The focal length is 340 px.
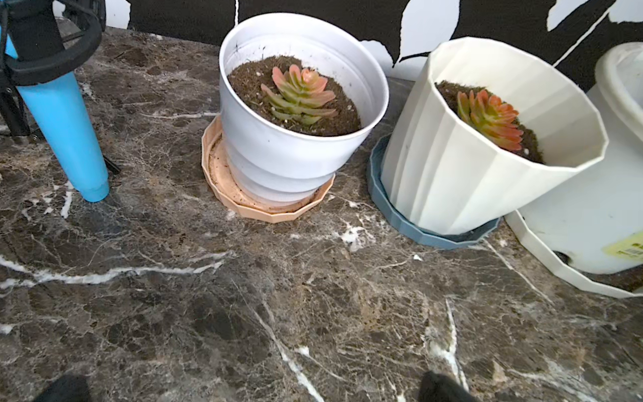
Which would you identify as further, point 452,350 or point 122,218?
point 452,350

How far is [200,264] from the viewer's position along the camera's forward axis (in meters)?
0.272

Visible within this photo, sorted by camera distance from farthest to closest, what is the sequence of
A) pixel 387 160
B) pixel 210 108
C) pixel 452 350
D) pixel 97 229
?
pixel 210 108 → pixel 387 160 → pixel 452 350 → pixel 97 229

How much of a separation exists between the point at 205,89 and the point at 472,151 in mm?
282

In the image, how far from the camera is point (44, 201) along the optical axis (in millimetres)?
254

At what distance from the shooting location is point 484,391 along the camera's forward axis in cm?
29.4

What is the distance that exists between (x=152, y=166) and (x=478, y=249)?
0.327 m

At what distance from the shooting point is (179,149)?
1.069 feet

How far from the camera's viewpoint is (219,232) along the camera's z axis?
0.292 m

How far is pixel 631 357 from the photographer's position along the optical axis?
1.157 feet

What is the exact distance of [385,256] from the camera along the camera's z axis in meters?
0.332

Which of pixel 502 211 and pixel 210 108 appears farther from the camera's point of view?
pixel 210 108

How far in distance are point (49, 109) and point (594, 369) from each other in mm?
459

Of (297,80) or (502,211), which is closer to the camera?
(297,80)

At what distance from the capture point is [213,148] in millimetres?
326

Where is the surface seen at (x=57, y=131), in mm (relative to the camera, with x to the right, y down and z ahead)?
(-180, -44, 200)

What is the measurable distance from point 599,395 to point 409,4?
40.9 centimetres

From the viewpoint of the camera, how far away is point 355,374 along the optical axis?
0.880 ft

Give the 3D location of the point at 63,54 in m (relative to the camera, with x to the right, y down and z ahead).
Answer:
(-0.123, -0.066, 0.140)

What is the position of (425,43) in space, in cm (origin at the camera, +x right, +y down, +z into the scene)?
(13.2, -19.8, 49.2)

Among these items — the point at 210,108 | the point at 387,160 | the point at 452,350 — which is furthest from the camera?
the point at 210,108

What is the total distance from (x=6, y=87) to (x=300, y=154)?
167 mm

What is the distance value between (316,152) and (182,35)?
1.075ft
